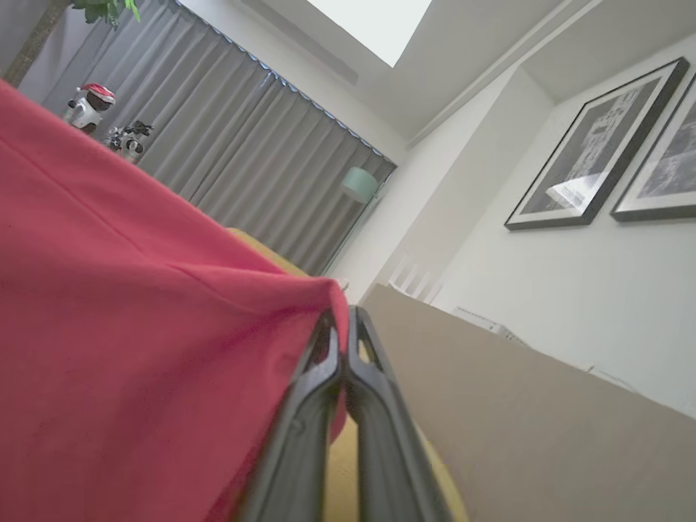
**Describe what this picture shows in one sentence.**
A gripper holds a piece of red fabric in a room with grey curtains, white walls and framed pictures, seen at a tilt.

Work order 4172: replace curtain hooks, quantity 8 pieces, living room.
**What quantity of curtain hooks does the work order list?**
8 pieces

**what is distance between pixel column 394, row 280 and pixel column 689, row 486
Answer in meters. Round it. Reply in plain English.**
As the crow flies, pixel column 394, row 280 to pixel column 689, row 486 is 1.4 m.

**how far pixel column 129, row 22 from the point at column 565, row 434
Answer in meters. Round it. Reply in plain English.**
The straight-line distance between pixel column 129, row 22 and the point at column 565, row 434 is 4.4 m.

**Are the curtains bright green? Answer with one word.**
No

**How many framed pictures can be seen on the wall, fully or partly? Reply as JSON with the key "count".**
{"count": 2}

